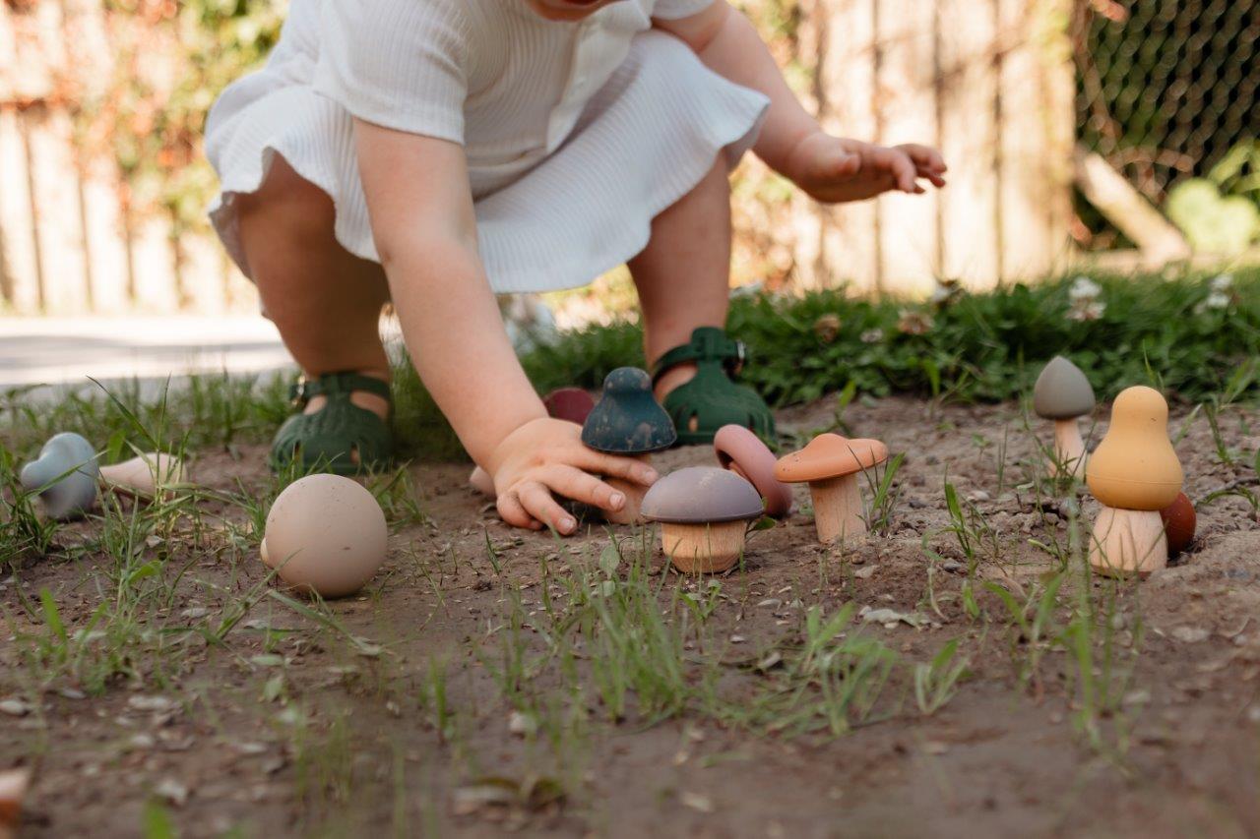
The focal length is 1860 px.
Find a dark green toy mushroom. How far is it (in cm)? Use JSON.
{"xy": [628, 430], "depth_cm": 75.4}
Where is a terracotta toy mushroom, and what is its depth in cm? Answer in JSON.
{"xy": [1133, 485], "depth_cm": 64.6}
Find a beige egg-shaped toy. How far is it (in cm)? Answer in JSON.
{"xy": [325, 535], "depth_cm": 67.1}
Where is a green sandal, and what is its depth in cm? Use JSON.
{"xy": [712, 389], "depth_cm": 91.0}
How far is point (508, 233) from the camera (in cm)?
90.4
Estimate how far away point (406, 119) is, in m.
0.80
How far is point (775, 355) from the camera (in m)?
1.09
